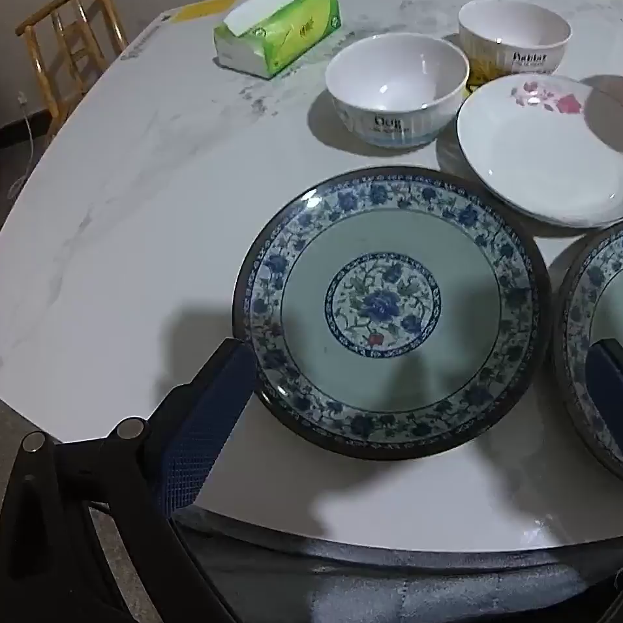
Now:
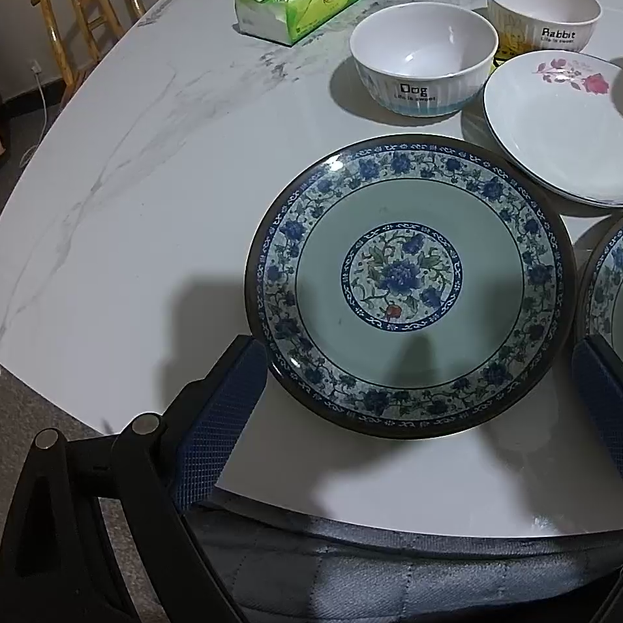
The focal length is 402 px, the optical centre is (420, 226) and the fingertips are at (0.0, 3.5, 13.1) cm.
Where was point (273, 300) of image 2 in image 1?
[260, 331]
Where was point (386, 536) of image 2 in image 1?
[381, 554]
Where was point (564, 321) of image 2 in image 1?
[541, 341]
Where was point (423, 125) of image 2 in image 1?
[399, 155]
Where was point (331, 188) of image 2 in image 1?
[312, 221]
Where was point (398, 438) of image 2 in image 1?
[385, 460]
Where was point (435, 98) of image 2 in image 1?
[409, 129]
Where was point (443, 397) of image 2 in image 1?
[427, 419]
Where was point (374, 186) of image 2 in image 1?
[353, 218]
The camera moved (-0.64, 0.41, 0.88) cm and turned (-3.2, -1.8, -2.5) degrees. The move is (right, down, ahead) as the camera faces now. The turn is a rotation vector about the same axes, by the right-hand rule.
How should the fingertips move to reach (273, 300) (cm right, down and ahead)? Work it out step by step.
Match in image 1: (260, 331)
Lens distortion: too large to triangulate
Depth by eye ~ 22.7 cm
Right of the camera ~ -8.8 cm
Down from the camera ~ 4.4 cm
From the fingertips = (right, down, depth) - fingertips = (-8.8, 4.4, 22.7) - (0.0, 3.5, 13.1) = (-8.8, 0.9, 9.6) cm
If I closed now, would that point be between the fingertips? no
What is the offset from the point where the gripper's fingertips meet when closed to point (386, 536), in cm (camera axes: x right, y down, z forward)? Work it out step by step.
Match in image 1: (381, 554)
Lens distortion: too large to triangulate
Depth by eye ~ 19.3 cm
Right of the camera ~ -2.1 cm
Down from the camera ~ 19.0 cm
From the fingertips = (right, down, depth) - fingertips = (-2.1, 19.0, 19.3) - (0.0, 3.5, 13.1) = (-2.1, 15.5, 6.2) cm
If I closed now, would that point be between the fingertips? no
